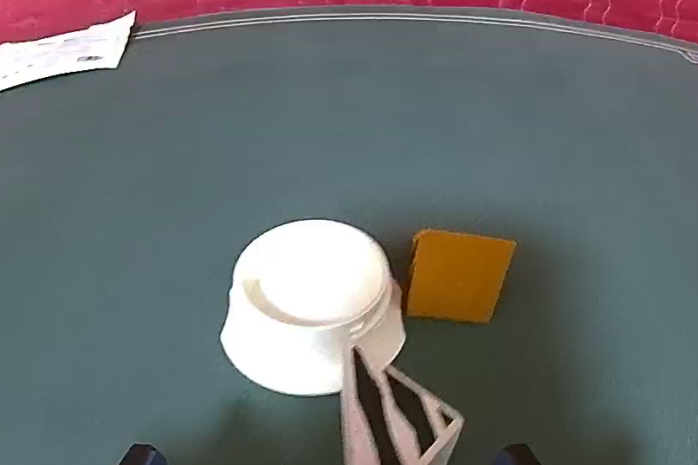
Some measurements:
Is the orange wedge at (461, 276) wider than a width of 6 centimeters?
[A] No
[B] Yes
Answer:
A
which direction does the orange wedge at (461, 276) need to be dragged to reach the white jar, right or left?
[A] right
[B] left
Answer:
B
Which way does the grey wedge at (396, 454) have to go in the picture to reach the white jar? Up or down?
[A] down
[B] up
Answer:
B
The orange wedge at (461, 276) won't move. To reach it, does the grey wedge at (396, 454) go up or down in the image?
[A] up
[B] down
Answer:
A
